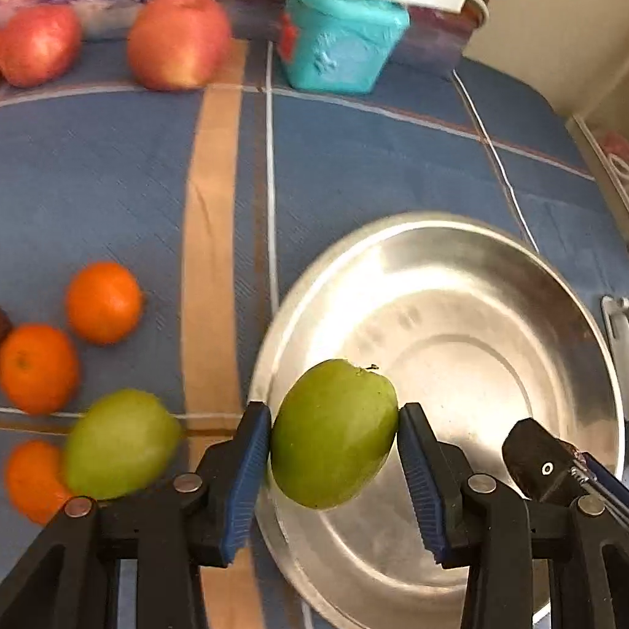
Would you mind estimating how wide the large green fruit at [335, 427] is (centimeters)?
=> Approx. 3.5 cm.
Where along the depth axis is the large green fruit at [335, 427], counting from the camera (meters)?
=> Approx. 0.100 m.
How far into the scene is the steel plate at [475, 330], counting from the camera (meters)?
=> Approx. 0.210 m.
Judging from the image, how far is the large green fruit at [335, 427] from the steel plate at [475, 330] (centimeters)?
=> Approx. 14.1 cm.
